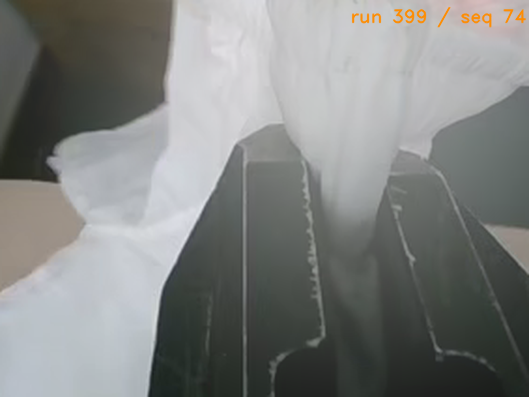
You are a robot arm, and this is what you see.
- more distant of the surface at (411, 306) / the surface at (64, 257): surface at (64, 257)
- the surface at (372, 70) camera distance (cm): 7
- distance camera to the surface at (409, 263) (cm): 7
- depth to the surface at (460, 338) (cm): 6
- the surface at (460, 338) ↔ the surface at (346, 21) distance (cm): 3
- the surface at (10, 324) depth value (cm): 36
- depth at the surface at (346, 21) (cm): 7
